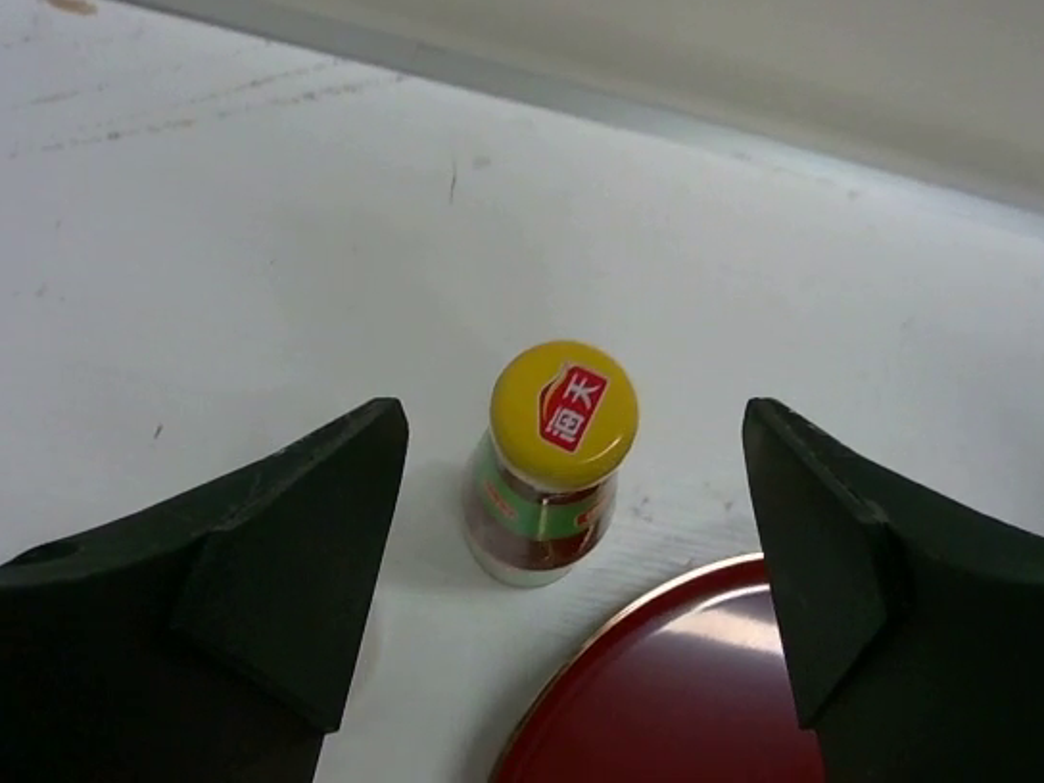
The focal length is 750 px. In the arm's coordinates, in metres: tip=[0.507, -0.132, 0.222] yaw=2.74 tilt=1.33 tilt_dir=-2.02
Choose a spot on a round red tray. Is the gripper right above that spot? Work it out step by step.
Round red tray: at (676, 691)
Where the gripper would land: (563, 437)
Offset right in the image ≈ 0.075 m
Offset up in the image ≈ -0.052 m
Image right, in the arm's axes = (cos(yaw), sin(yaw)) = (cos(2.74), sin(2.74)) = (-0.920, 0.391)
Image up, in the arm's axes = (-sin(yaw), cos(yaw)) = (-0.391, -0.920)
Move = offset right × image right + offset up × image up = 0.075 × (-0.920, 0.391) + (-0.052) × (-0.391, -0.920) = (-0.049, 0.077) m
Goal = tip + move = (0.507, -0.132) + (-0.049, 0.077) = (0.458, -0.055) m
Length of the move = √((-0.049)² + 0.077²) = 0.091 m
Lined up (within 0.02 m)? 0.091 ≥ 0.02, so no
